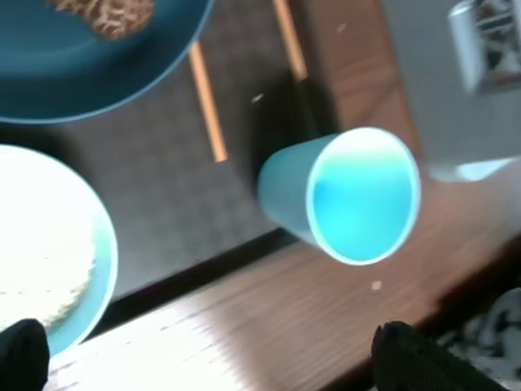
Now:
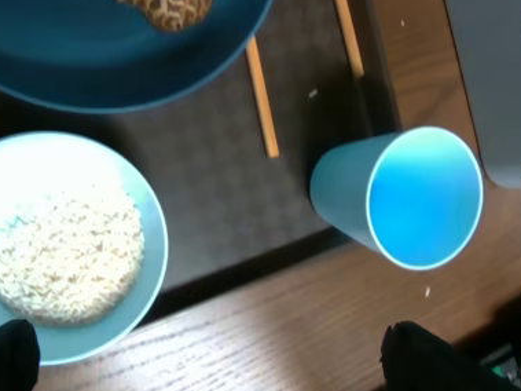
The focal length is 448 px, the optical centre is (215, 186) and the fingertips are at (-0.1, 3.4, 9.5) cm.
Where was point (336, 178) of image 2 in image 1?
[281, 180]
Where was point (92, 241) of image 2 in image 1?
[40, 254]
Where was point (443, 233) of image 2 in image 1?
[384, 228]
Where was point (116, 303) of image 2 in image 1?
[66, 314]
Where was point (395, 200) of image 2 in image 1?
[337, 199]
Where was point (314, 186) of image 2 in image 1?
[261, 189]
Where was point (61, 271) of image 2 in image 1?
[9, 286]
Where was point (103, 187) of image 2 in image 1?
[50, 200]
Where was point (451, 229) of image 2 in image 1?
[391, 224]
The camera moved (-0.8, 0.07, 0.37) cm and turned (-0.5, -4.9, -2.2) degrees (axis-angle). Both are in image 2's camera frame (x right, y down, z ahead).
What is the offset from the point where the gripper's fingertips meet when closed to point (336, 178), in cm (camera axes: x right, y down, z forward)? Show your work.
Match in image 1: (281, 180)
Lens distortion: small
Corrected for the turn = (281, 180) rotated by (0.5, 4.9, 2.2) degrees = (321, 179)
Disparity in x = 321 - 336 = -15 px
Pixels from centre = 321 - 215 = 106 px
Depth = (focal length · move right - pixels from centre · move ahead) / disparity = (448 · (-0.8) - 106 · 0.37) / (-15) = (-358.4 - 39.22) / (-15) = -397.62 / (-15) = 26.5 cm
Right of the camera = (x - centre x) · depth / focal length = (336 - 215) · 26.5 / 448 = 7.2 cm
Down from the camera = (y - centre y) · depth / focal length = (178 - 186) · 26.5 / 448 = -0.5 cm
Offset = (right, down, depth) - fingertips = (7.2, -0.5, 26.5) - (-0.1, 3.4, 9.5) = (7.3, -3.9, 17.0) cm
Between the fingers? no
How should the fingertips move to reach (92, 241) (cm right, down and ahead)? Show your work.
Match in image 1: (40, 254)
Lens distortion: small, but there's too little parallax to triangulate reliably
Estimated depth ≈ 25.5 cm
Right of the camera = (x - centre x) · depth / focal length = (92 - 215) · 25.5 / 448 = -7.0 cm
Down from the camera = (y - centre y) · depth / focal length = (241 - 186) · 25.5 / 448 = 3.1 cm
Offset = (right, down, depth) - fingertips = (-7.0, 3.1, 25.5) - (-0.1, 3.4, 9.5) = (-6.9, -0.3, 16.0) cm
Between the fingers? no
